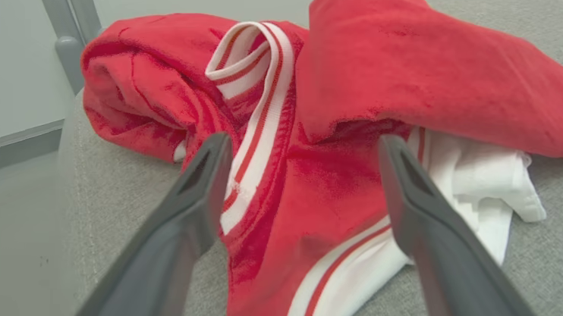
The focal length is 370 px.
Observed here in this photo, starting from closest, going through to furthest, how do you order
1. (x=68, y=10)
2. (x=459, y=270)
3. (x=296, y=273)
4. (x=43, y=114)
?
(x=459, y=270), (x=296, y=273), (x=68, y=10), (x=43, y=114)

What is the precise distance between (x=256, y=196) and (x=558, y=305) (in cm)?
14.5

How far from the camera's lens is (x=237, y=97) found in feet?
0.65

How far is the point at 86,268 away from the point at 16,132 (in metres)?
0.62

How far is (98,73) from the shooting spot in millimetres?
207

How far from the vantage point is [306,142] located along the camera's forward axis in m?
0.18

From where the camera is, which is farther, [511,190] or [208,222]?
[511,190]

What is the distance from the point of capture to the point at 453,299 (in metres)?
0.07

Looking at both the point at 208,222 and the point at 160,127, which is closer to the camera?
the point at 208,222

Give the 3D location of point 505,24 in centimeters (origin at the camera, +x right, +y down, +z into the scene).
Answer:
(23.2, -13.7, 36.2)

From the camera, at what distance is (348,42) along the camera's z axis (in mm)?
165

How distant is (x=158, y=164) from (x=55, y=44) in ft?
1.73

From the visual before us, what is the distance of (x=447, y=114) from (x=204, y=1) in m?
0.65

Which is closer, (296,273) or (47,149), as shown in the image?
(296,273)

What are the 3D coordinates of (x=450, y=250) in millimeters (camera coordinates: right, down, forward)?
(32, 18, 72)

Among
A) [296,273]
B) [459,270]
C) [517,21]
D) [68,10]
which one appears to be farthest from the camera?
[68,10]

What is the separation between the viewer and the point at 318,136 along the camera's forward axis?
0.552 ft

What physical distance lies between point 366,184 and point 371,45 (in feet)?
0.21

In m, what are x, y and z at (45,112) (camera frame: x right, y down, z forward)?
(-0.447, -0.086, 0.701)

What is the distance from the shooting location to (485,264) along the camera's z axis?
0.07 meters

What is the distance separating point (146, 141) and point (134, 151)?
0.121 ft

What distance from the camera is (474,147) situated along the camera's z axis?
7.56 inches

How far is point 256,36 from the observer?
0.19m
